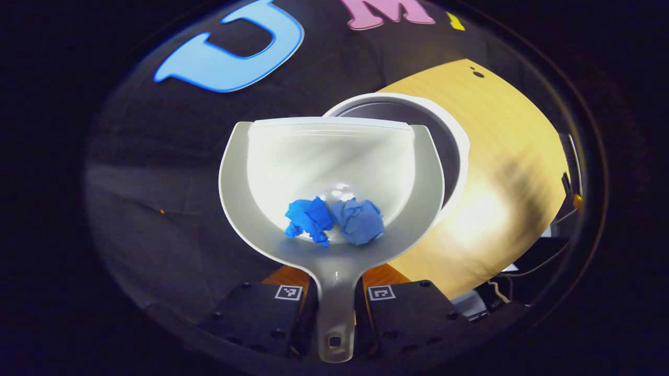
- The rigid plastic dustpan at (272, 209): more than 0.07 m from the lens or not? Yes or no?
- yes
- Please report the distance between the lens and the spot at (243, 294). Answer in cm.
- 6 cm
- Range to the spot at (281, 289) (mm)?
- 72 mm
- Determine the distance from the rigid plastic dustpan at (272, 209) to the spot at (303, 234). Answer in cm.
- 4 cm
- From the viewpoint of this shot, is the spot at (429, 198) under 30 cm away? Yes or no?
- yes
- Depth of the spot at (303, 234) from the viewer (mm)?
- 138 mm
